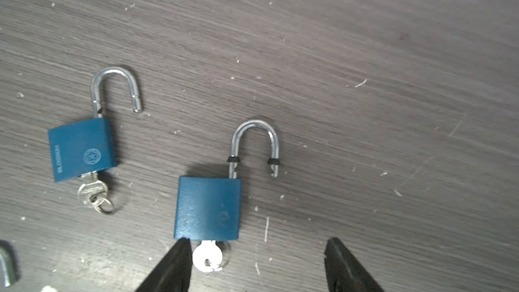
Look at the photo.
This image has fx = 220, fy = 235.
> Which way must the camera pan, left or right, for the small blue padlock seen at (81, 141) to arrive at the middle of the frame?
left
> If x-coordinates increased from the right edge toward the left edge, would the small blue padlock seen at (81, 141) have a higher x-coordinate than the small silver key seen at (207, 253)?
yes
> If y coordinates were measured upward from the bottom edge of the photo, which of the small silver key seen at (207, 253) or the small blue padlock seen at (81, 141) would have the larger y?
the small blue padlock
